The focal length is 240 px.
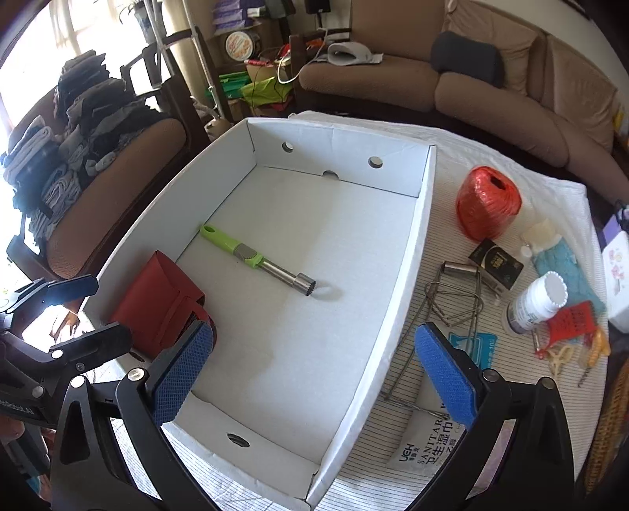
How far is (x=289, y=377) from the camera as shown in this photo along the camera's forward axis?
23.7 cm

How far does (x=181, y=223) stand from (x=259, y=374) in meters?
0.236

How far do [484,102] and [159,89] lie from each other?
1248mm

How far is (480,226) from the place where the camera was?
27.6 centimetres

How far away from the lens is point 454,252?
0.296 meters

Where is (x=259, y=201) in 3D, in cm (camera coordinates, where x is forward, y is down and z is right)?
(38.5, -8.4, -8.7)

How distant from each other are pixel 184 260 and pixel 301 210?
0.641 ft

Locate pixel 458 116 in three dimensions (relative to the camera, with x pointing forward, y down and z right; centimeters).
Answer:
(70.4, -53.1, 56.5)

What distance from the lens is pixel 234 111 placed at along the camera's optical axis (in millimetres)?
1361

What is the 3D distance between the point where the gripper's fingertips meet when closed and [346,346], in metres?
0.141

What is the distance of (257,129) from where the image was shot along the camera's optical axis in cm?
37.1

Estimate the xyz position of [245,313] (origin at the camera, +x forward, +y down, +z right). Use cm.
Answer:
(28.4, 7.3, -8.2)

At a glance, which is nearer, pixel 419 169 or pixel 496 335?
pixel 496 335

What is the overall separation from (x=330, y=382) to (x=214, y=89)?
1.397m

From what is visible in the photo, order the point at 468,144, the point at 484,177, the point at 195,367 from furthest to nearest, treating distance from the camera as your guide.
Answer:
1. the point at 468,144
2. the point at 484,177
3. the point at 195,367

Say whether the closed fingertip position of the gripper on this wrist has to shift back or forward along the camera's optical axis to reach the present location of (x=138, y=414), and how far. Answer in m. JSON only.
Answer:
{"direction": "back", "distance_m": 0.084}

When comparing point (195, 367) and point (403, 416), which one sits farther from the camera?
point (403, 416)

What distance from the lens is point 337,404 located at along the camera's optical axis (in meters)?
0.216

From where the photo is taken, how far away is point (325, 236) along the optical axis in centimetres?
33.3

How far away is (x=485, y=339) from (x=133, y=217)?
0.981m

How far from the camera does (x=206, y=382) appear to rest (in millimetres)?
237

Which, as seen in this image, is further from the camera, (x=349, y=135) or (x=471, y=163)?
(x=471, y=163)

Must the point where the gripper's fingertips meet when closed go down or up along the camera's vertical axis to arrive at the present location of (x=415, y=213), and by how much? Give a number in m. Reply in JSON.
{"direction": "up", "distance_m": 0.093}

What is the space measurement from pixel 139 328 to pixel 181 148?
2.659 ft

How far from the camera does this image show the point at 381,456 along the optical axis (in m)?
0.176

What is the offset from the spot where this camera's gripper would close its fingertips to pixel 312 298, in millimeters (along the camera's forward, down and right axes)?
(156, 17, -1)

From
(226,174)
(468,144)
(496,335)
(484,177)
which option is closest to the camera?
(496,335)
